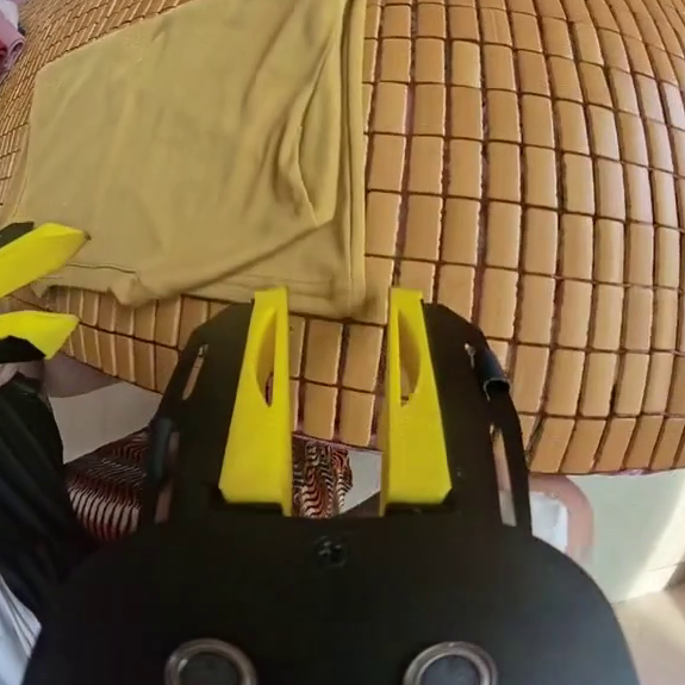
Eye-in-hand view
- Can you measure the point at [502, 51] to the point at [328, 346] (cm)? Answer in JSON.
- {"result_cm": 20.6}
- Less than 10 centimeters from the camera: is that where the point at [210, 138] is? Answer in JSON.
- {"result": false}
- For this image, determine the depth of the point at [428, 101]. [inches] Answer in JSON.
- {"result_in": 6.0}
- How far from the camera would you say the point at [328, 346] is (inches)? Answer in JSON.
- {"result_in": 7.0}
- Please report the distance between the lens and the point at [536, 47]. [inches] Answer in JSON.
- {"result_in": 5.2}
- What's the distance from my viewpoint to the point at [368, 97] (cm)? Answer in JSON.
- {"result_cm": 15.9}
